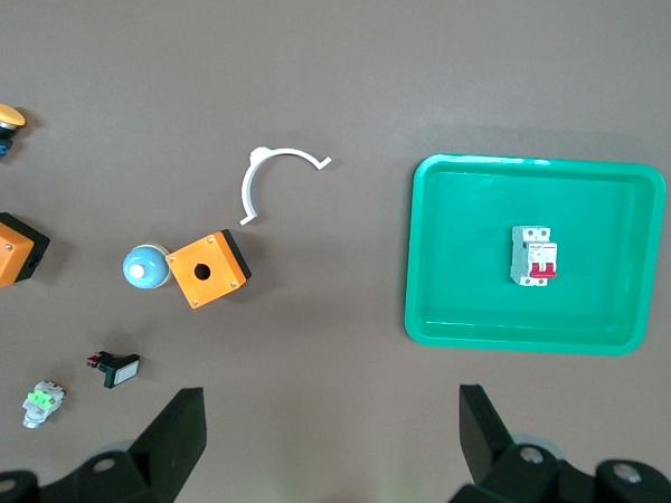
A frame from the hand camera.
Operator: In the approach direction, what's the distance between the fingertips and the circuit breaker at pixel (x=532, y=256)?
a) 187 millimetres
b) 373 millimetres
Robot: b
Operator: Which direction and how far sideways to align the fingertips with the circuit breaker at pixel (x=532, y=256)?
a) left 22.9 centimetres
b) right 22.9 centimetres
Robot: b
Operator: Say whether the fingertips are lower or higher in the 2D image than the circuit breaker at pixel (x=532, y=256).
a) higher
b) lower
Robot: b
